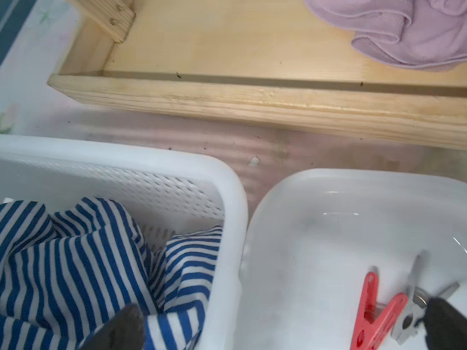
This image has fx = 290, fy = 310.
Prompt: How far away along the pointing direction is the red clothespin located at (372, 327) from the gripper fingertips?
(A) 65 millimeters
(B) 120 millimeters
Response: A

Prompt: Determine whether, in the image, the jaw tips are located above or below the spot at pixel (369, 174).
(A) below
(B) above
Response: A

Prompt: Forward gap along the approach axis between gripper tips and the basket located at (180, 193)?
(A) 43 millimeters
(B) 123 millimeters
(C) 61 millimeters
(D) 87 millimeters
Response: B

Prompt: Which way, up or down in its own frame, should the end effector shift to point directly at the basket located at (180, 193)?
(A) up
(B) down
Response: B

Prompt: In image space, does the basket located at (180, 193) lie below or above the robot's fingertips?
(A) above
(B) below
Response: A

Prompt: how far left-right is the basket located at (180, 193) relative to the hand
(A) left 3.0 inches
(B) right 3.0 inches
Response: A

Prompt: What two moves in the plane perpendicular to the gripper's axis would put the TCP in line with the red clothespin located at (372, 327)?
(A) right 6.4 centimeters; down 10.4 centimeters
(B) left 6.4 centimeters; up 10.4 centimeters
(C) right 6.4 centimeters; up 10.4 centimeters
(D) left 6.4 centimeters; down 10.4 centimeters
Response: A

